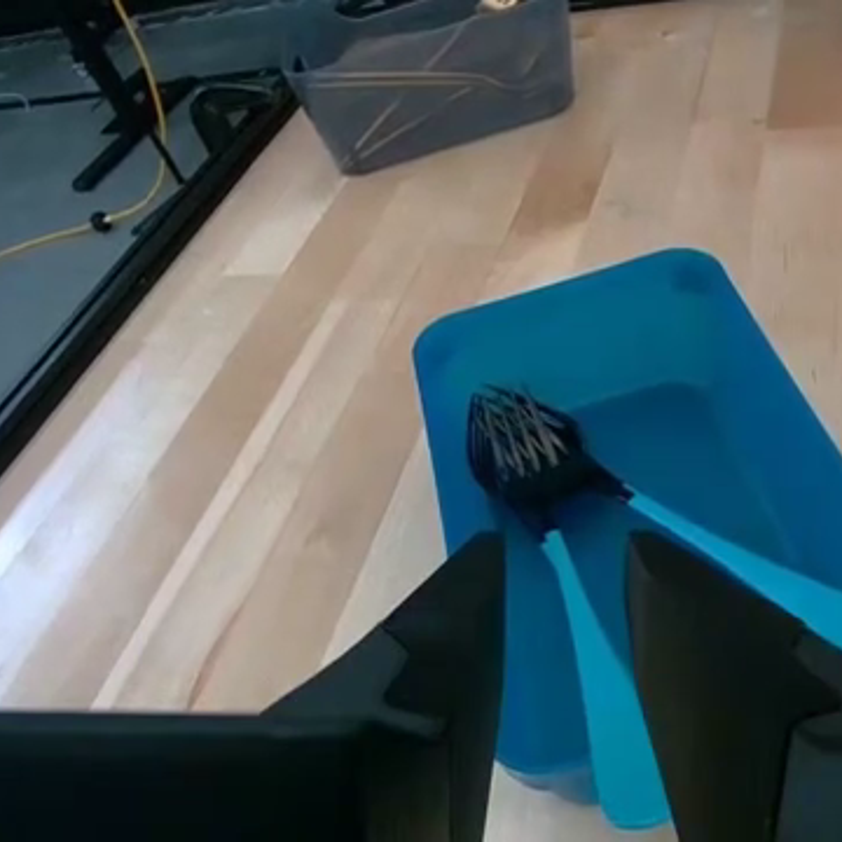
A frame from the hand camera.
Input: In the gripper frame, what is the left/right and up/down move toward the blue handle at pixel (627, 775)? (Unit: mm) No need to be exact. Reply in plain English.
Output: 24 millimeters right and 90 millimeters down to line up with the blue handle at pixel (627, 775).
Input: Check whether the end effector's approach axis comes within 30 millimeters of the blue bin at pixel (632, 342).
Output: No
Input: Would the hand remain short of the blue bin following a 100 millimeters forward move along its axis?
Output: Yes
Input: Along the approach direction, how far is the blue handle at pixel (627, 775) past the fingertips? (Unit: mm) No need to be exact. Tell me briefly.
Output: It's 51 millimeters.
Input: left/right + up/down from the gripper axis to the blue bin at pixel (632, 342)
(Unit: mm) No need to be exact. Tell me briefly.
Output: Shift 51 millimeters right and 23 millimeters down.
